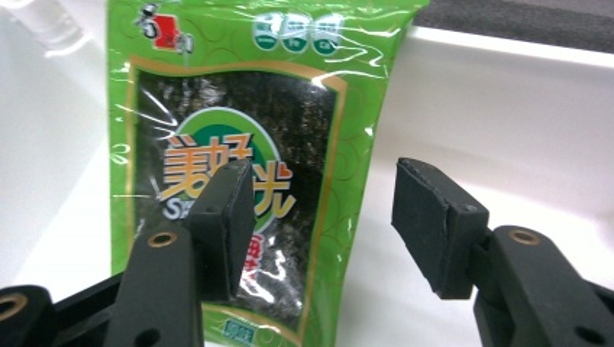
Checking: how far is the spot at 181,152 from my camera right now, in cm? Estimated at 12.3 centimeters.
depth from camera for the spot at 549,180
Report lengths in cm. Looks like 13.0 centimeters.
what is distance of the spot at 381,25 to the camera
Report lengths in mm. About 96 millimeters.
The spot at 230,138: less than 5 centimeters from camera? No.
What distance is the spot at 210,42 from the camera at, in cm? Looks like 10.9 centimeters.
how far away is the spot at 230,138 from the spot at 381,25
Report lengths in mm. Approximately 63 millimeters.
